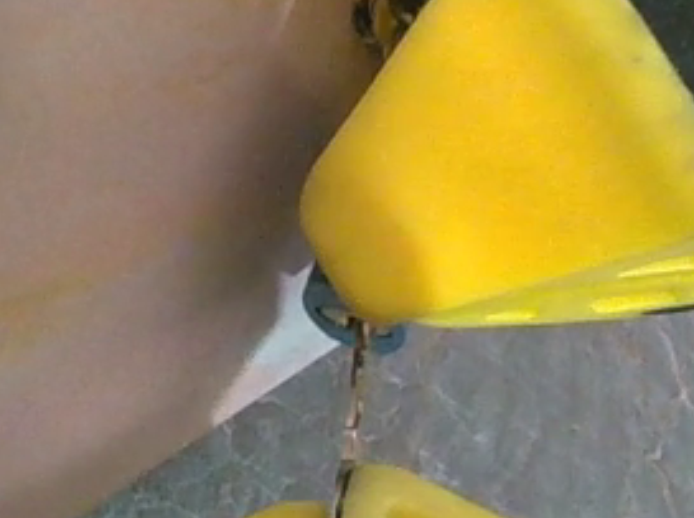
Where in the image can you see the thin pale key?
(354, 417)

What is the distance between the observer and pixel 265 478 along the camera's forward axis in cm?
24.3

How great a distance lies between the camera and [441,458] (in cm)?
28.4

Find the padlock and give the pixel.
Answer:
(331,303)

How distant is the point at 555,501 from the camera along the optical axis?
0.303 metres

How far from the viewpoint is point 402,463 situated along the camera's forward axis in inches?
10.77

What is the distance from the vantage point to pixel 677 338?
16.04 inches

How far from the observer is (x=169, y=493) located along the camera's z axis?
8.86 inches

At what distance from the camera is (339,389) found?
0.904 ft
